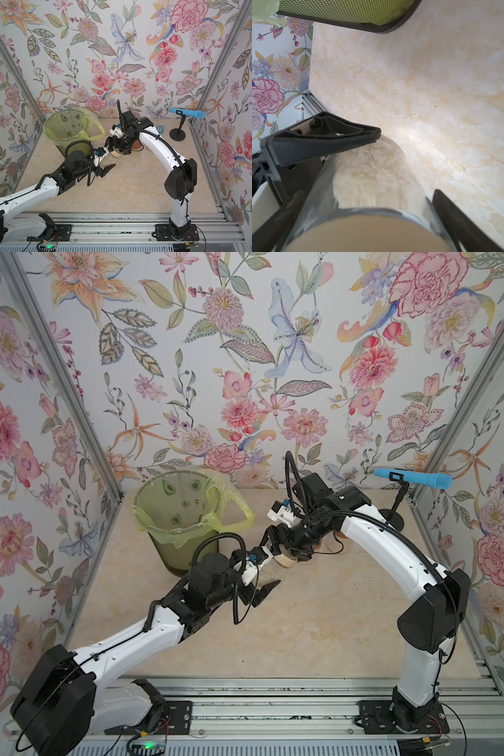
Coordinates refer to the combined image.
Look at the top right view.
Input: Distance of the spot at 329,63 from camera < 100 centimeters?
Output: Yes.
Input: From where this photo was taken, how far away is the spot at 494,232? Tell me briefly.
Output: I'd estimate 26.9 centimeters.
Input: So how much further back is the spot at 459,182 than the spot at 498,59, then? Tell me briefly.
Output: That's about 7.3 centimeters.
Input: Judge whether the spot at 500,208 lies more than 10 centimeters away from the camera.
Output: Yes.
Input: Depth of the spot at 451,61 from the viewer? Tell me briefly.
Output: About 24.9 centimeters from the camera.
